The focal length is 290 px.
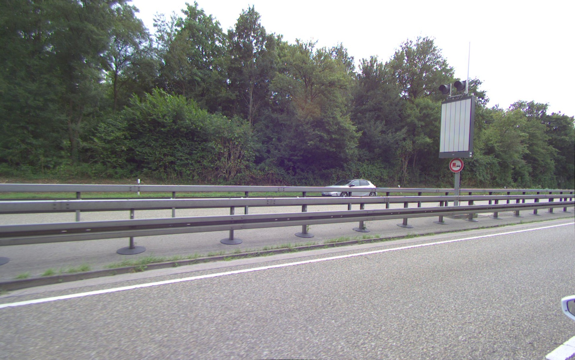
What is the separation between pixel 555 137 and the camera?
208ft

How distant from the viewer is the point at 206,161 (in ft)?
76.5

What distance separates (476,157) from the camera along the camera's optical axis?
45.1 m

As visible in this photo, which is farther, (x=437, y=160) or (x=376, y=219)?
(x=437, y=160)

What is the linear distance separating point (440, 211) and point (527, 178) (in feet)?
201

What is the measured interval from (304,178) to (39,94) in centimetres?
2023

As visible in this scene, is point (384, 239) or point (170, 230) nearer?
point (170, 230)

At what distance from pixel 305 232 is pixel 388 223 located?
11.4ft

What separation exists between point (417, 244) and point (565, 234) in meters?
5.58

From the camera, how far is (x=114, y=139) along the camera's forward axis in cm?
2082

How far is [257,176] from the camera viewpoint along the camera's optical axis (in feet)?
84.3

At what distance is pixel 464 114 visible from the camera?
12003 mm

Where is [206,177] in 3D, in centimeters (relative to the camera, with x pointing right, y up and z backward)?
(-677, 35, -2400)

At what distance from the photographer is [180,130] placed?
22.5 metres

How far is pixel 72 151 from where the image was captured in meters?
20.2

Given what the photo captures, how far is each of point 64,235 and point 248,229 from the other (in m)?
3.85

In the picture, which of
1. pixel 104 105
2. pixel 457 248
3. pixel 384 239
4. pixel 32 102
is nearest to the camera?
pixel 457 248

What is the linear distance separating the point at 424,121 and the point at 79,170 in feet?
128

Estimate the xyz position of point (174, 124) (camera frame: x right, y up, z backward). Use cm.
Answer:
(-838, 404, -2141)

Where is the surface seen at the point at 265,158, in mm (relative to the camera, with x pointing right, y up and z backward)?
(-2138, 1981, -26102)

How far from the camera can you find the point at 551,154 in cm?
6361

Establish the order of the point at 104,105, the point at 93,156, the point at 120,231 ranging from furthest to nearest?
the point at 104,105 > the point at 93,156 > the point at 120,231

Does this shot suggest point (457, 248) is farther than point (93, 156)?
No
